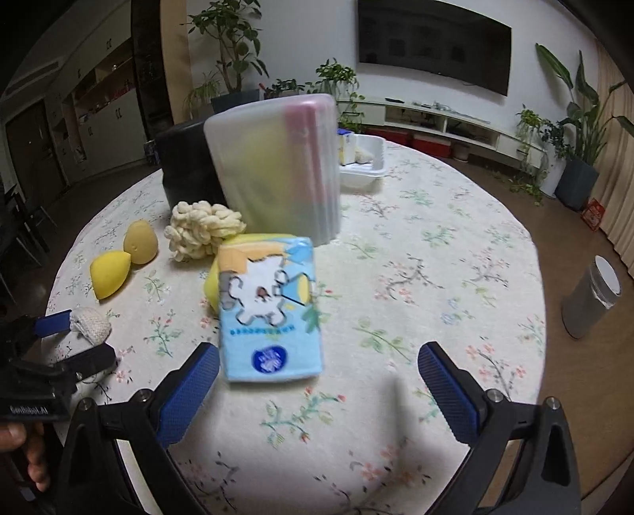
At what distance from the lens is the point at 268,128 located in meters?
0.144

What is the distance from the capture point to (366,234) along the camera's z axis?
0.729ft

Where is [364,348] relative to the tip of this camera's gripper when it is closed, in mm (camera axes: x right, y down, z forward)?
(28, 9, 16)

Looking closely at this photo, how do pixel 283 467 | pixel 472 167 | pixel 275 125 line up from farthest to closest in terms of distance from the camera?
pixel 472 167 > pixel 275 125 > pixel 283 467

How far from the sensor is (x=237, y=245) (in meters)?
0.120

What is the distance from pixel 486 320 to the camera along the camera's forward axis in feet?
0.498

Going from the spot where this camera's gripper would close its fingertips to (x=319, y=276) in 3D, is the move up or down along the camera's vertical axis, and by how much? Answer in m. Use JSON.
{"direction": "up", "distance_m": 0.035}

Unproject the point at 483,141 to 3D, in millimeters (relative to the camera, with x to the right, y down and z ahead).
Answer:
(1381, -1113, 1447)

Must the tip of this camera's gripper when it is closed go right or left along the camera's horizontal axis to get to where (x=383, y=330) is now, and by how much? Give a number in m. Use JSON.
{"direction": "right", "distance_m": 0.042}

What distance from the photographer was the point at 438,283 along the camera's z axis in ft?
0.588

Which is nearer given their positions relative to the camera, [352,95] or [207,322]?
[207,322]

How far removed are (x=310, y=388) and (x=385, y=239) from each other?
0.148 m

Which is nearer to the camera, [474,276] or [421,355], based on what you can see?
[421,355]

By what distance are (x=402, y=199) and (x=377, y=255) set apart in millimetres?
111

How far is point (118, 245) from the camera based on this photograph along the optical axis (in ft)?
0.769

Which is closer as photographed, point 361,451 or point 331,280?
point 361,451

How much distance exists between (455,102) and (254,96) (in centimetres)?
170.0

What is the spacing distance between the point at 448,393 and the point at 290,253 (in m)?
0.097

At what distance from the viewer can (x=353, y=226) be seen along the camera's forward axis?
0.763 feet

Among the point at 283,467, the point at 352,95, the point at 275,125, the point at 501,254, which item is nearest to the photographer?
the point at 283,467

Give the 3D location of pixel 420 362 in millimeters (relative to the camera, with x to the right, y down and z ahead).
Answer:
(51, 43, 108)

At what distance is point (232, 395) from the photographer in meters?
0.124

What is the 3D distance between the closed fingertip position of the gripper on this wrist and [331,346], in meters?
0.021

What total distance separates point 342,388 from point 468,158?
2326 mm

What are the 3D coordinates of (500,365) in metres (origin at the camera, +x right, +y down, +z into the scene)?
(0.127, 0.062, 0.125)

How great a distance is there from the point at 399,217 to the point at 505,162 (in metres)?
2.398

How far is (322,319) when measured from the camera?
0.528 ft
